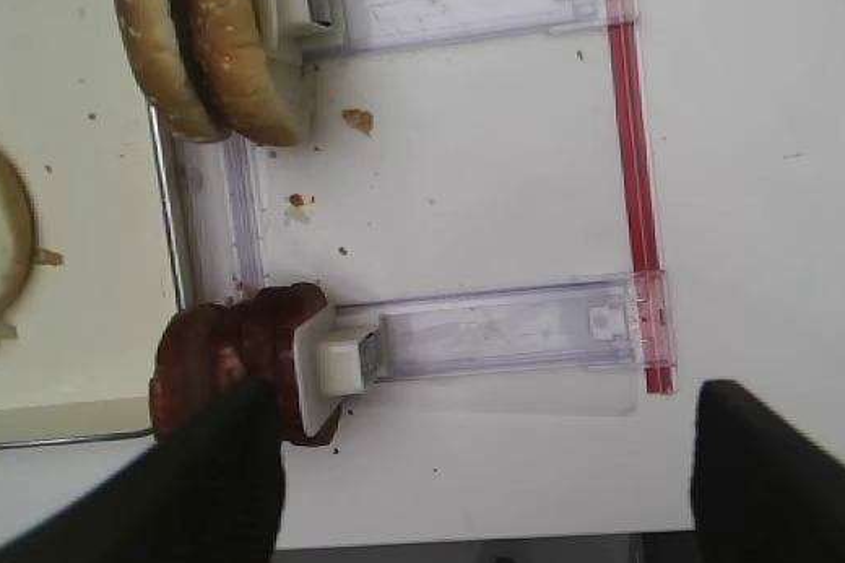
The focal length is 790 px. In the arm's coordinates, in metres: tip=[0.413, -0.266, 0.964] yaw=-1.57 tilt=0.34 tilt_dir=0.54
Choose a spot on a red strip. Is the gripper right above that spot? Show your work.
Red strip: pixel (641, 228)
Going straight down, the gripper lands at: (574, 260)
Offset right in the picture ≈ 0.027 m
Offset up in the picture ≈ 0.013 m
Picture right, in the arm's axes = (cos(yaw), sin(yaw)) = (cos(-1.57), sin(-1.57)) = (0.001, -1.000)
Picture up, in the arm's axes = (-sin(yaw), cos(yaw)) = (1.000, 0.001)
Move = offset right × picture right + offset up × picture up = 0.027 × (0.001, -1.000) + 0.013 × (1.000, 0.001) = (0.013, -0.027) m
Target = tip + move = (0.413, -0.266) + (0.013, -0.027) = (0.426, -0.293) m
Distance to move = √(0.013² + (-0.027)²) = 0.030 m
Lined up (within 0.02 m)? 0.030 ≥ 0.02, so no
